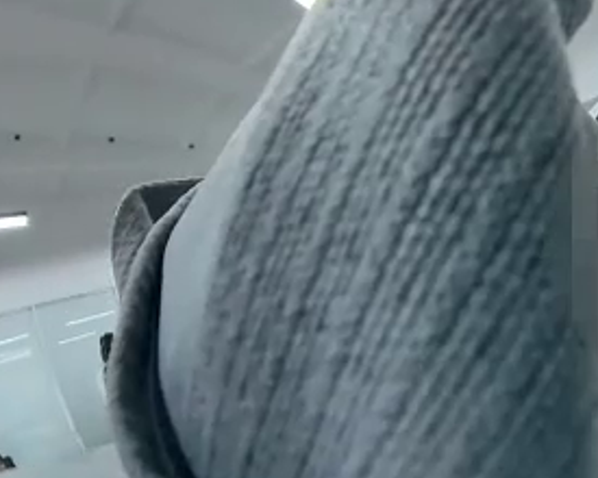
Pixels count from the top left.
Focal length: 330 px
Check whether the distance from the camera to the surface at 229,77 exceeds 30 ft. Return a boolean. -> False
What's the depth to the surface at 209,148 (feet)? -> Approximately 16.6 ft
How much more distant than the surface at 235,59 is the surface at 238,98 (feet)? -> Approximately 2.1 ft
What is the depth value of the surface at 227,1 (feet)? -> Approximately 9.1 ft
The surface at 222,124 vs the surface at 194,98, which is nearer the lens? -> The surface at 194,98
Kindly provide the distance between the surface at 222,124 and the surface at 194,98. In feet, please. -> Approximately 2.3 ft
